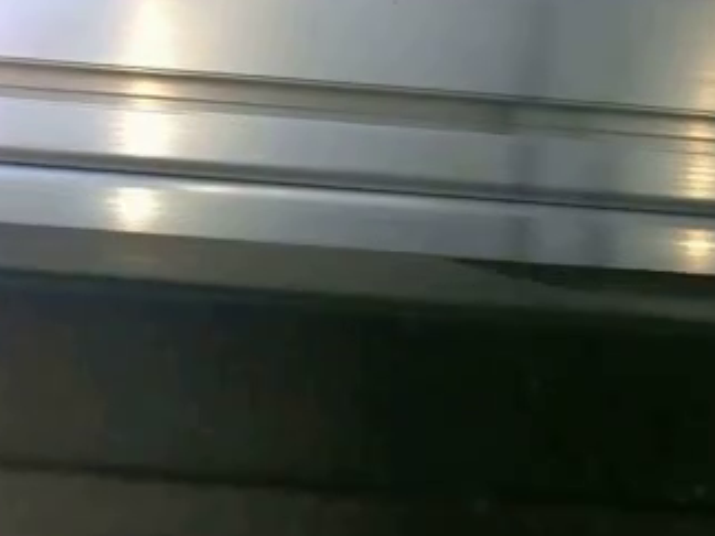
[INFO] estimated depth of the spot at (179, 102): 218 millimetres
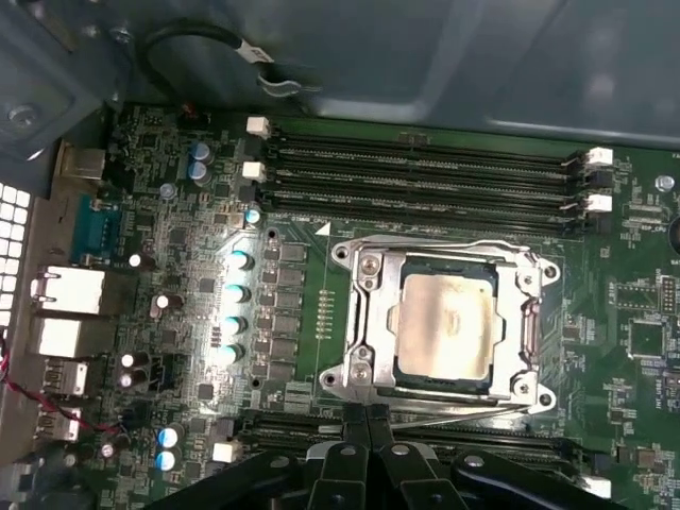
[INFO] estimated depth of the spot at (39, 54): 120 millimetres
